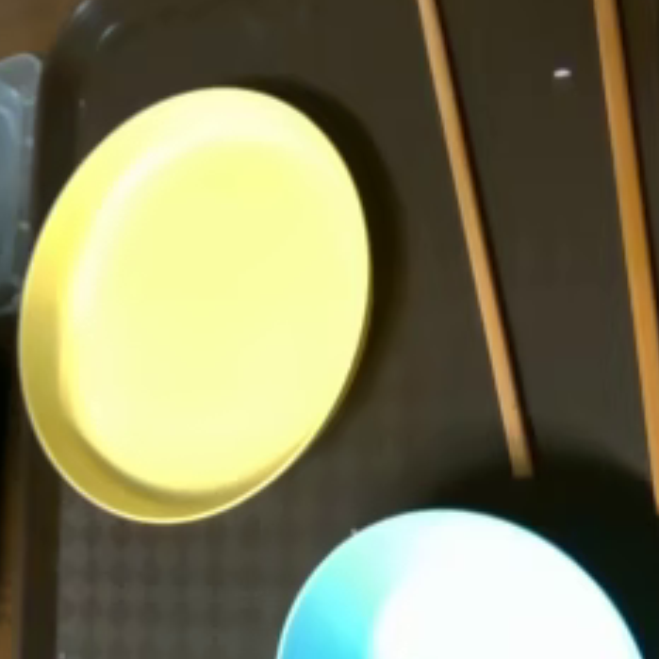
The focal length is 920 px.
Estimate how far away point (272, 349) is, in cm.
37.7
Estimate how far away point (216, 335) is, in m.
0.39
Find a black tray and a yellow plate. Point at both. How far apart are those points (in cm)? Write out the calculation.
Black tray: pixel (278, 18), depth ≈ 39.3 cm
Yellow plate: pixel (196, 289), depth ≈ 40.3 cm
Offset in the image plane ≈ 12.1 cm
Depth offset = 40.3 - 39.3 = 1.0 cm
Distance = √(offset in the image plane² + depth offset²) = √(12.1² + 1.0²) = 12.1 cm
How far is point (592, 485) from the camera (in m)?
0.30
